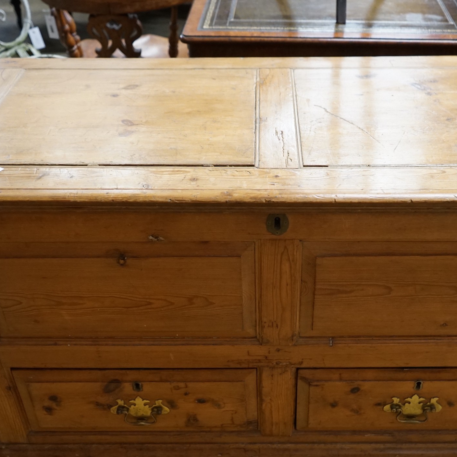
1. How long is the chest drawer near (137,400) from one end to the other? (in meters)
0.44
